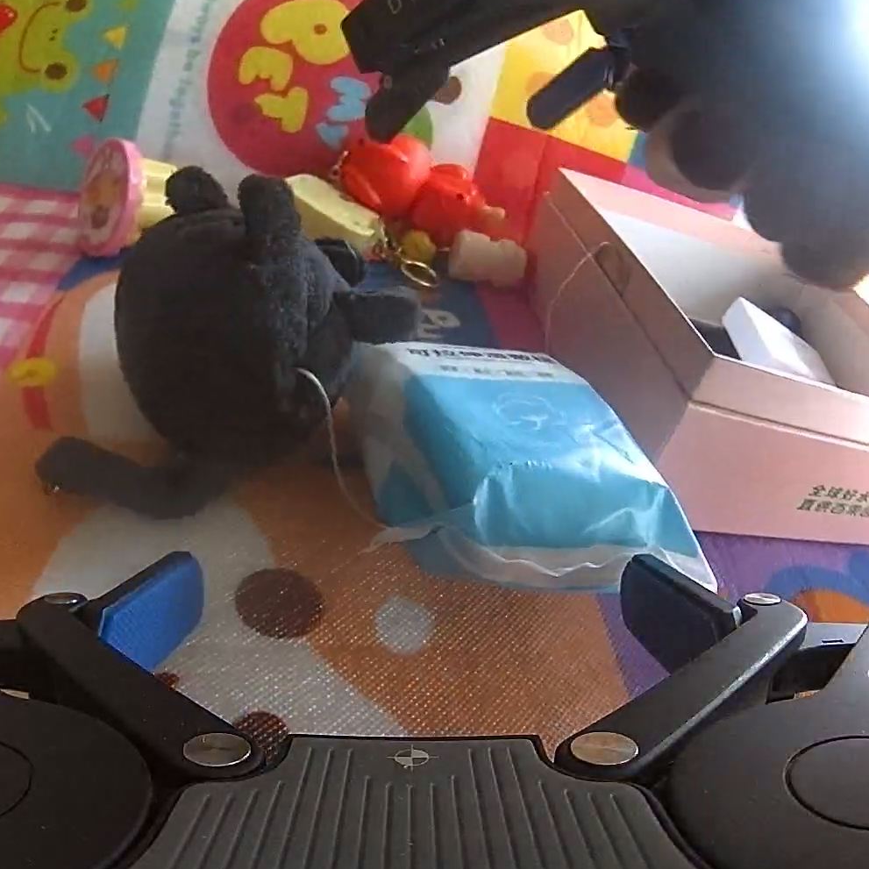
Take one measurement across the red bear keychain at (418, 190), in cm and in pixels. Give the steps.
Actual size ~ 8.9 cm
Edges: (347, 147), (487, 231)
Size in pixels = sqrt((487 - 347)**2 + (231 - 147)**2) = 163 px
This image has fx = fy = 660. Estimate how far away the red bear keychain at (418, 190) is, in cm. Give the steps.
Distance = focal length * actual size / size in pixels = 660 * 8.9 / 163 = 36.0 cm
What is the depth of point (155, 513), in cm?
17.4
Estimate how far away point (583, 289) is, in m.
0.28
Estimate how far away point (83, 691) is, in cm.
7.0
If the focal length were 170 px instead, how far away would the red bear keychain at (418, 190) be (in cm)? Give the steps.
Distance = focal length * actual size / size in pixels = 170 * 8.9 / 163 = 9.3 cm
